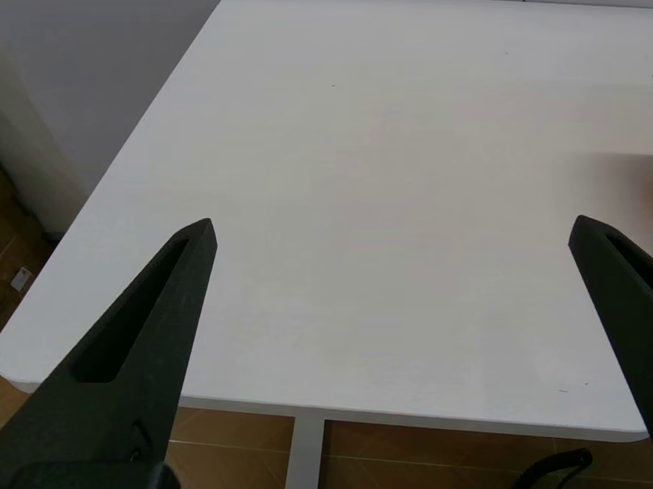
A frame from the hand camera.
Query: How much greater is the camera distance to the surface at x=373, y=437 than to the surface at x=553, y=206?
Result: 632 mm
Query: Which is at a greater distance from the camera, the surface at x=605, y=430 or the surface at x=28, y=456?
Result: The surface at x=605, y=430
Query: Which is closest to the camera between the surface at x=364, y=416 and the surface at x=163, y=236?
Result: The surface at x=364, y=416
